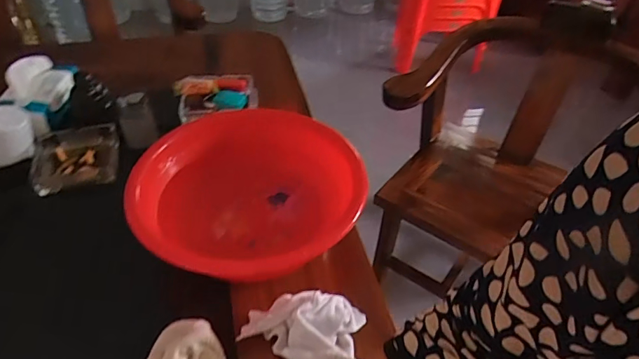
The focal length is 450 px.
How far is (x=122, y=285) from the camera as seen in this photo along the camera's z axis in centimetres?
59.9

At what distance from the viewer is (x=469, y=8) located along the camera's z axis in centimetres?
213.1

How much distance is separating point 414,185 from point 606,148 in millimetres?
941

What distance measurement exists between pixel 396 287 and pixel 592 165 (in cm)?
112.5

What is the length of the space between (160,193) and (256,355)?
240 mm

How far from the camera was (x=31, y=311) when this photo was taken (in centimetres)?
56.2

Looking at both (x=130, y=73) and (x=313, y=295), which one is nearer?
(x=313, y=295)

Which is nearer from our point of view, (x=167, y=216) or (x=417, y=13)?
(x=167, y=216)

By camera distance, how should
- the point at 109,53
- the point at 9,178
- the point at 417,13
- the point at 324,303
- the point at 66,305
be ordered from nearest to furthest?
the point at 324,303 → the point at 66,305 → the point at 9,178 → the point at 109,53 → the point at 417,13

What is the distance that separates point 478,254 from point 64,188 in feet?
2.79

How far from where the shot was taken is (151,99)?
747 mm

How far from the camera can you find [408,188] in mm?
1159

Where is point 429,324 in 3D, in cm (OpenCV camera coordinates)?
(9.0, 11.8, 36.7)

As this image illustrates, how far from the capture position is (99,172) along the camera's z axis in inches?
27.56

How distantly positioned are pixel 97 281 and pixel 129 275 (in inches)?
1.61

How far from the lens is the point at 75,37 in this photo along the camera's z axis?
7.150 feet

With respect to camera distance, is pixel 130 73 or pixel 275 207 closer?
pixel 275 207

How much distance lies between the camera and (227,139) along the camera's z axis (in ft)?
2.16

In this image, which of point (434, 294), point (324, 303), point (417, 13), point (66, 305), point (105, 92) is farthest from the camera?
point (417, 13)

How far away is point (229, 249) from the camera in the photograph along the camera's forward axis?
0.59 metres

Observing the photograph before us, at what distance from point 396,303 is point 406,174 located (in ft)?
1.25

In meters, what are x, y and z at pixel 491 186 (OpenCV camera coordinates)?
(0.452, 0.017, 1.177)

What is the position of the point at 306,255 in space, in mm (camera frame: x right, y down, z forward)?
(-15, 85, 502)
